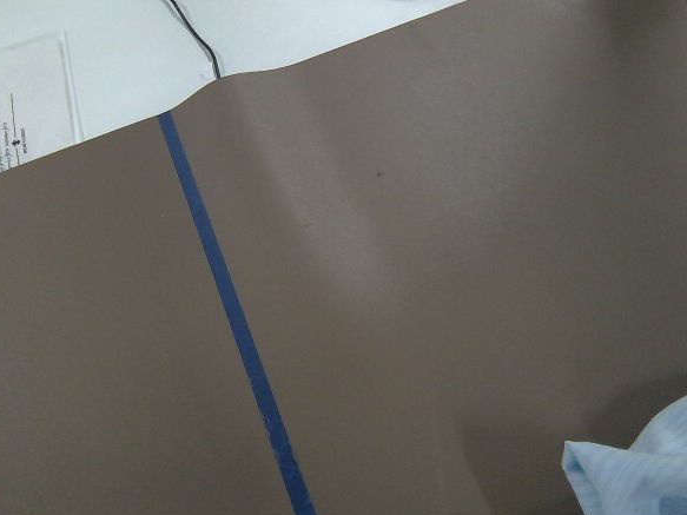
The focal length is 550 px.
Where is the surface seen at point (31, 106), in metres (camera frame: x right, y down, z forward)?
(-0.311, -0.151, 0.551)

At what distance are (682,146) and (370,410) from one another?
0.269 meters

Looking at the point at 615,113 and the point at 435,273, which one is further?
the point at 615,113

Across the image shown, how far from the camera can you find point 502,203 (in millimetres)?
352

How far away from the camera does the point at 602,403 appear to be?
0.968ft

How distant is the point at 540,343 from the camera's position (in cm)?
31.2

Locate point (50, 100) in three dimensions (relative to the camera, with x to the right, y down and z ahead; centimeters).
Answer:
(-29.3, -15.7, 55.2)

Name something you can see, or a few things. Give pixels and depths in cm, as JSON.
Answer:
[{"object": "shirt", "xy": [665, 477], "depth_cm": 25.1}]

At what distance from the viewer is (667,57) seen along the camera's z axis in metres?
0.393

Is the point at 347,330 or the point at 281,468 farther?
the point at 347,330

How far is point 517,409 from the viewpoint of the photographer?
297 millimetres

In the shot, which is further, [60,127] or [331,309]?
[60,127]

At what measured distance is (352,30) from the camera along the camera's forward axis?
0.568 meters

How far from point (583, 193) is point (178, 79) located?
0.403 metres

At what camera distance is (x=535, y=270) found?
33.1 cm

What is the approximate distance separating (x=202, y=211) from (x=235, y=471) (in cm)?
16.6

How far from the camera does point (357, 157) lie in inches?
14.77

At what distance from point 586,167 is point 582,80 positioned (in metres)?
0.074
